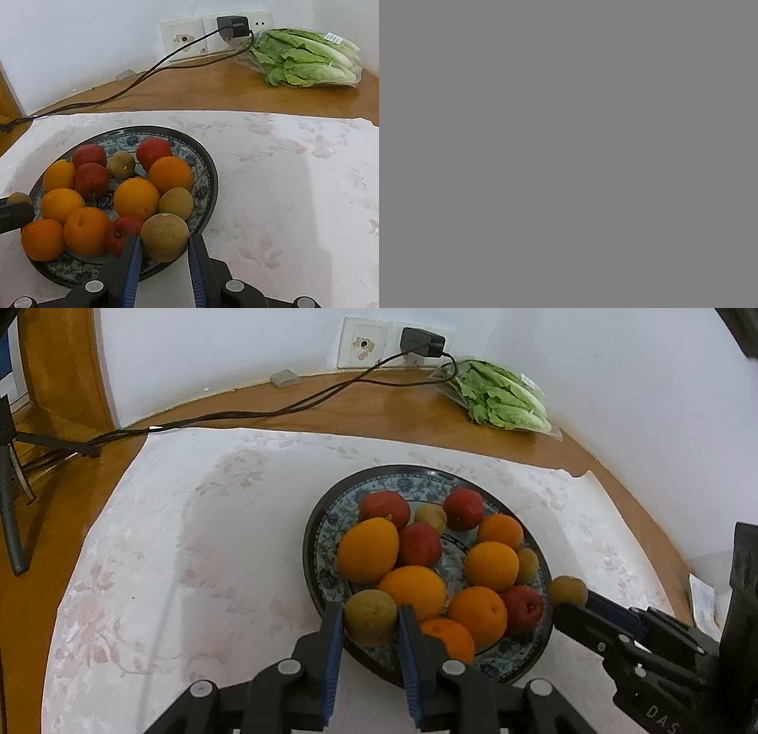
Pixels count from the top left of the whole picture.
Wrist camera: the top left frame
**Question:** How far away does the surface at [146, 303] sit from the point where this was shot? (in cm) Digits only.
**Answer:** 12.6

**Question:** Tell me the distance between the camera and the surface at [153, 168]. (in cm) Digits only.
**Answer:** 17.8

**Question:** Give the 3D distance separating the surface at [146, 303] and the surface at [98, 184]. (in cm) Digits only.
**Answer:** 10.2

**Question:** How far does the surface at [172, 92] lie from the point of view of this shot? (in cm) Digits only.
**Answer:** 36.5

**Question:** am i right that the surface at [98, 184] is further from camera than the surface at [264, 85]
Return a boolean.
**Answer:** False

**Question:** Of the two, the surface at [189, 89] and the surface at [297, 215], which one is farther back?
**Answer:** surface at [189, 89]

